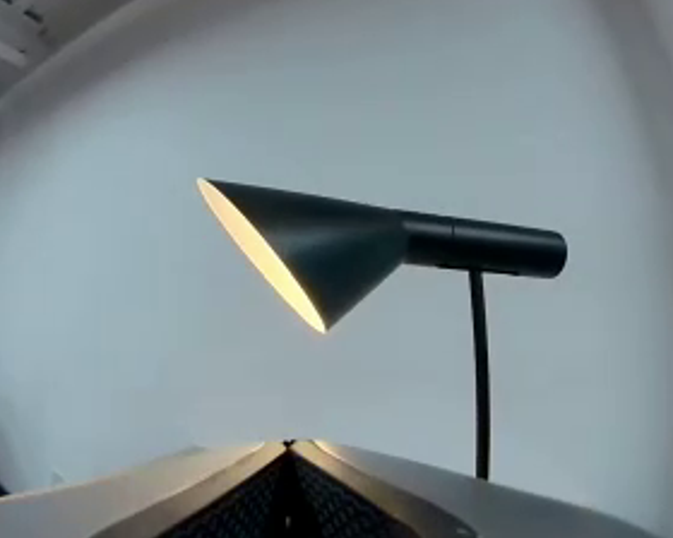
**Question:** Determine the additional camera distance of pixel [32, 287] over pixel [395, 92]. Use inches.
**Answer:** 20 inches

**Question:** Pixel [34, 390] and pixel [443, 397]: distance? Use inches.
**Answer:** 69 inches

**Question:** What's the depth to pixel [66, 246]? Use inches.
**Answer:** 54 inches

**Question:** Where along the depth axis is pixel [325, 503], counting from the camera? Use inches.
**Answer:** 3 inches

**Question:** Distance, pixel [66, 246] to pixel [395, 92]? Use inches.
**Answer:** 59 inches

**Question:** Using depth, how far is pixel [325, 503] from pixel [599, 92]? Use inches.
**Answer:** 42 inches

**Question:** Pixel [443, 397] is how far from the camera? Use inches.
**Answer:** 30 inches

